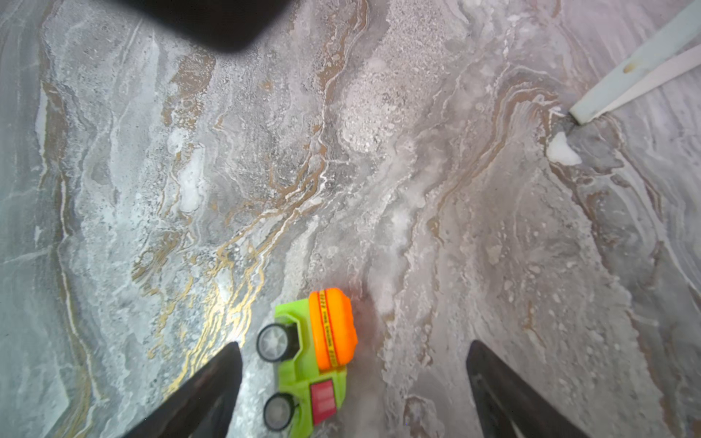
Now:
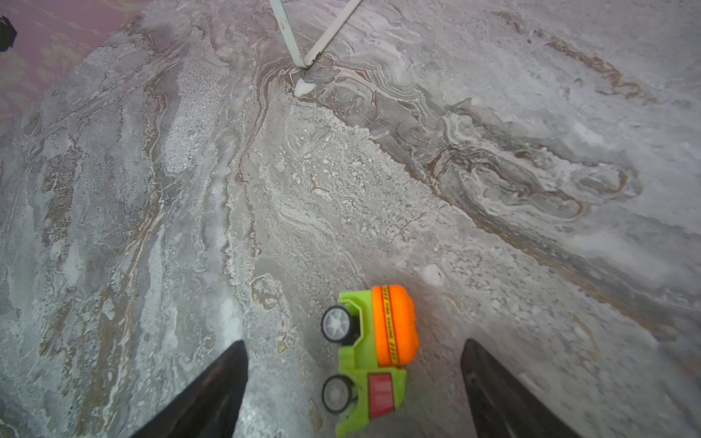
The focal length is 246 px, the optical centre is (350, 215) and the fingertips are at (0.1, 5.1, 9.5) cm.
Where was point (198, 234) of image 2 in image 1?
[358, 269]
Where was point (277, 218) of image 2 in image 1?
[466, 331]
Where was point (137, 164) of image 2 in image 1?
[305, 91]
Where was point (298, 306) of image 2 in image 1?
out of view
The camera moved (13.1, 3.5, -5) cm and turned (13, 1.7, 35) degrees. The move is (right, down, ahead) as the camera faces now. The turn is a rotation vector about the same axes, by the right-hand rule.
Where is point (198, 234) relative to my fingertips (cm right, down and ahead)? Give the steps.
Same point in image 1: (358, 269)
Lens distortion: small
With the camera's turn undone = (358, 269) rotated by (-13, -1.7, -35) degrees = (400, 314)
Parallax in x = 400 − 198 = 202 px
Pixels from centre = 400 − 350 = 50 px
Depth = (focal length × move right − pixels from centre × move ahead) ÷ parallax = (246 × 13.1 − 50 × (-5)) ÷ 202 = (3222.6 − (-250)) ÷ 202 = 3472.6 ÷ 202 = 17.2 cm
Right of the camera = (x − centre x) × depth ÷ focal length = (198 − 350) × 17.2 ÷ 246 = -10.6 cm
Down from the camera = (y − centre y) × depth ÷ focal length = (234 − 215) × 17.2 ÷ 246 = 1.3 cm
Offset = (right, down, depth) − fingertips = (-10.6, 1.3, 17.2) − (0.1, 5.1, 9.5) = (-10.7, -3.8, 7.7) cm
Between the fingers? no
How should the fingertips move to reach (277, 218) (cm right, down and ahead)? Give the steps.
Same point in image 1: (466, 331)
Lens distortion: small
With the camera's turn undone = (466, 331) rotated by (-13, -1.7, -35) degrees = (535, 302)
Parallax in x = 535 − 277 = 258 px
Pixels from centre = 535 − 350 = 185 px
Depth = (focal length × move right − pixels from centre × move ahead) ÷ parallax = (246 × 13.1 − 185 × (-5)) ÷ 258 = (3222.6 − (-925)) ÷ 258 = 4147.6 ÷ 258 = 16.1 cm
Right of the camera = (x − centre x) × depth ÷ focal length = (277 − 350) × 16.1 ÷ 246 = -4.8 cm
Down from the camera = (y − centre y) × depth ÷ focal length = (218 − 215) × 16.1 ÷ 246 = 0.2 cm
Offset = (right, down, depth) − fingertips = (-4.8, 0.2, 16.1) − (0.1, 5.1, 9.5) = (-4.9, -4.9, 6.6) cm
Between the fingers? no
